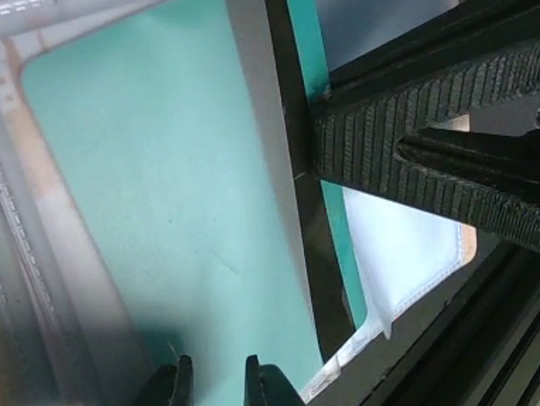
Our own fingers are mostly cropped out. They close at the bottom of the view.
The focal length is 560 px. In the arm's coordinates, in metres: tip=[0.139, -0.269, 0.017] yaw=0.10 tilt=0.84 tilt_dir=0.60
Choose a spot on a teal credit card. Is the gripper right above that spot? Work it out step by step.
Teal credit card: at (149, 118)
Spot straight below the gripper: (188, 379)
Error right in the picture ≈ -0.009 m
Error up in the picture ≈ 0.047 m
Picture right, in the arm's axes = (cos(yaw), sin(yaw)) = (cos(0.10), sin(0.10)) = (0.995, 0.100)
Picture up, in the arm's axes = (-sin(yaw), cos(yaw)) = (-0.100, 0.995)
Move = error right × picture right + error up × picture up = -0.009 × (0.995, 0.100) + 0.047 × (-0.100, 0.995) = (-0.014, 0.046) m
Goal = tip + move = (0.139, -0.269) + (-0.014, 0.046) = (0.125, -0.223) m
Distance to move = √((-0.014)² + 0.046²) = 0.048 m
Lined up (within 0.02 m)? 0.048 ≥ 0.02, so no
